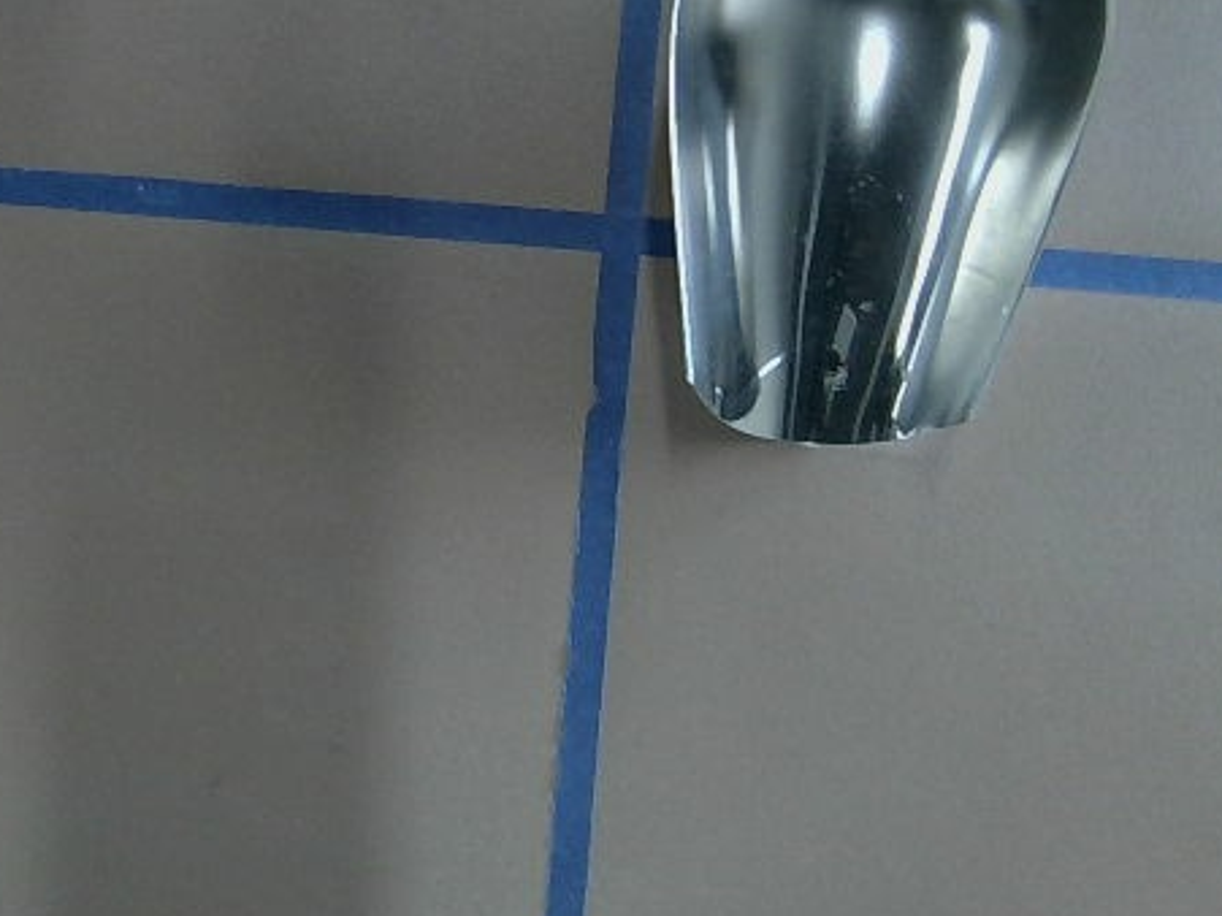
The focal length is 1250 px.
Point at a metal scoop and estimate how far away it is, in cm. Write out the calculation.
Position in the image: (890, 17)
Edge pixels: (674, 56), (1093, 76)
Span in the image = √((1093 - 674)² + (76 - 56)²) = 419 px
Actual span ≈ 9.4 cm
Distance = focal length × actual span / span in the image = 1250 × 9.4 / 419 = 28.0 cm
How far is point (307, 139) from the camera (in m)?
0.329
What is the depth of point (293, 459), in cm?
32.8
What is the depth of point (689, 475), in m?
0.323
